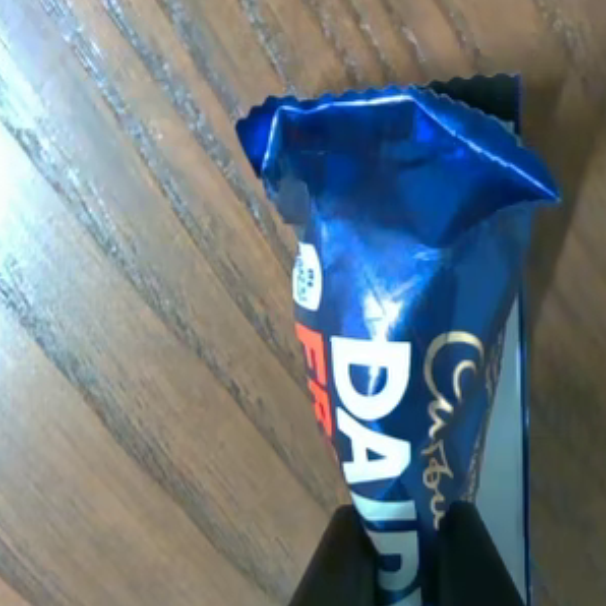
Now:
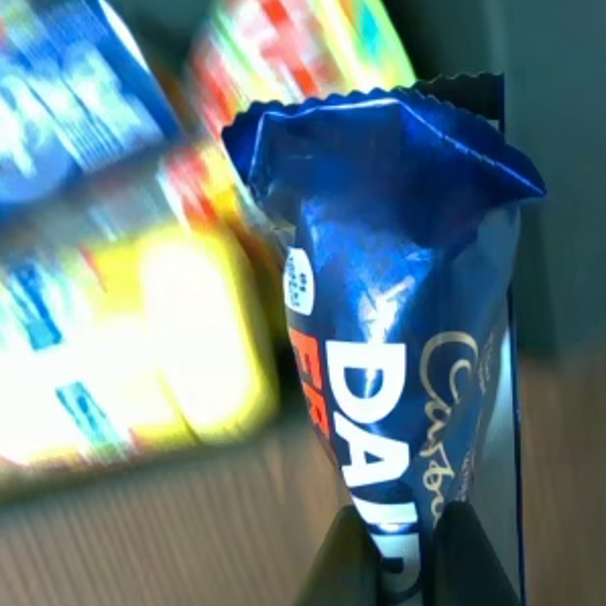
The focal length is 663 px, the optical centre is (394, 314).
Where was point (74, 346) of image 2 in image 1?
out of view
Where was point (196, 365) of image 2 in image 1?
out of view
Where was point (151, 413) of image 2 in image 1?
out of view
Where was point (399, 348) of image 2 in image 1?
moved
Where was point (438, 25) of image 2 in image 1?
out of view
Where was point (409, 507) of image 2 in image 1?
moved
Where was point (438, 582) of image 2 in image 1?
on the gripper
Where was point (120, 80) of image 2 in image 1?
out of view
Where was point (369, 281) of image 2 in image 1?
moved
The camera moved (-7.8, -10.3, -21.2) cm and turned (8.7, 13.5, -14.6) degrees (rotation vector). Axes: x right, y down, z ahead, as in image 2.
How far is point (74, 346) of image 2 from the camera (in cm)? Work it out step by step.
Match in image 1: out of view, so can't triangulate
Depth by eye ≈ 15.5 cm
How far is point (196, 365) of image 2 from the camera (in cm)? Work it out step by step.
Match in image 1: out of view, so can't triangulate
Depth by eye ≈ 16.3 cm
